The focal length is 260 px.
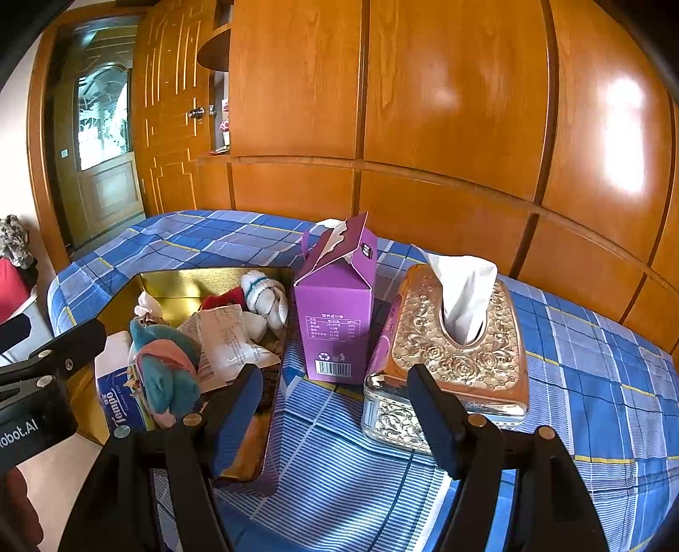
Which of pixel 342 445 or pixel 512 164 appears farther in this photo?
pixel 512 164

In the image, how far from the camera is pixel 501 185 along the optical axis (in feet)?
1.296

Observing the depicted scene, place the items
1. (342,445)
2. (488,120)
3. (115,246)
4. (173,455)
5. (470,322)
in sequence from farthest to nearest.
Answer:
(115,246)
(488,120)
(342,445)
(470,322)
(173,455)

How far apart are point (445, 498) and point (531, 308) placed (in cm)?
37.7

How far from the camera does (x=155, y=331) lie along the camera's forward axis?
218 millimetres

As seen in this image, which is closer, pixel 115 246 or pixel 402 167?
pixel 402 167

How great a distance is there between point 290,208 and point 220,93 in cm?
102.0

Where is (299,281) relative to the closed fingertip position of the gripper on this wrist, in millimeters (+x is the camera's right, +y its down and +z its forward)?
(-27, -48, 67)

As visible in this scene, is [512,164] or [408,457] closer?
[408,457]

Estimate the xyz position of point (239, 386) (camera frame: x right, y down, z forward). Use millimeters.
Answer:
(-35, 33, 89)

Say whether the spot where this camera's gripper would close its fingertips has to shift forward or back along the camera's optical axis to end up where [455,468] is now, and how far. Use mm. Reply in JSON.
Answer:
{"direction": "back", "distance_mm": 69}

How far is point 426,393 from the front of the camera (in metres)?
0.089

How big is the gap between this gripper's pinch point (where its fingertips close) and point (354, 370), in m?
0.116

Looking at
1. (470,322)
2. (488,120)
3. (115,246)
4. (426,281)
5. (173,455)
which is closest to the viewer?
(173,455)

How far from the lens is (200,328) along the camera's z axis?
237 millimetres

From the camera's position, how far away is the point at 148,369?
0.152 meters

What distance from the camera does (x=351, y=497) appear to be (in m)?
0.162

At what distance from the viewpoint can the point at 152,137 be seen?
114.9cm

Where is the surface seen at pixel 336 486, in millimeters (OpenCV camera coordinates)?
(2, 153, 171)

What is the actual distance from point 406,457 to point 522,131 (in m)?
0.546

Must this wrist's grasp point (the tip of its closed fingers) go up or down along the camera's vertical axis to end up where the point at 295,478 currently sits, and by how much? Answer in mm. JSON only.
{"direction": "down", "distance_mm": 112}

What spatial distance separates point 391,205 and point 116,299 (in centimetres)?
54.4

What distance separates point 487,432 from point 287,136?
0.650 metres

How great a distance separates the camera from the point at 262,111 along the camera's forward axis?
512 mm

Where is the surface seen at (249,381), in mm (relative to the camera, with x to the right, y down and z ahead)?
(-33, 33, 95)

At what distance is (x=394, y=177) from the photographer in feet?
1.601

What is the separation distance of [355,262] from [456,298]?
8.6 cm
